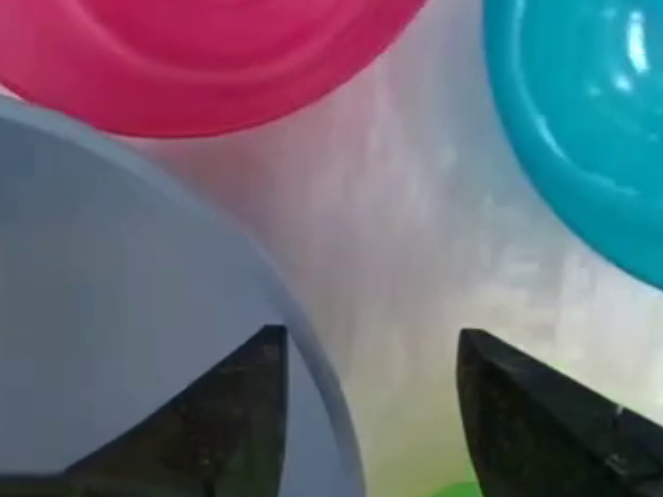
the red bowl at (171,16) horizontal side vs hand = left
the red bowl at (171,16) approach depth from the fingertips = 7.6cm
